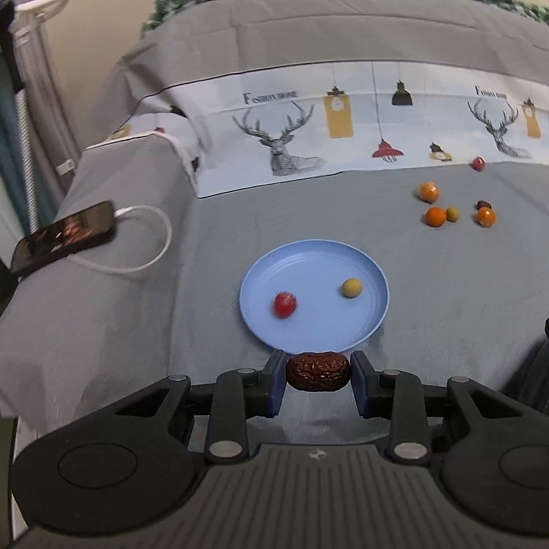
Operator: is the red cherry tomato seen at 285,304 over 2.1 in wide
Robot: No
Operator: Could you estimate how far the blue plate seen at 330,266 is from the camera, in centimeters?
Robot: 46.6 cm
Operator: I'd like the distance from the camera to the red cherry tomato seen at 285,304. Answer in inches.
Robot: 15.8 in
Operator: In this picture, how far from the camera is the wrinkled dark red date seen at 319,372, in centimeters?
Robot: 13.0 cm
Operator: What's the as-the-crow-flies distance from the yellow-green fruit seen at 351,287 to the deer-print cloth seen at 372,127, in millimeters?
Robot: 483 mm
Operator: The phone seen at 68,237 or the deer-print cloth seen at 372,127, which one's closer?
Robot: The phone
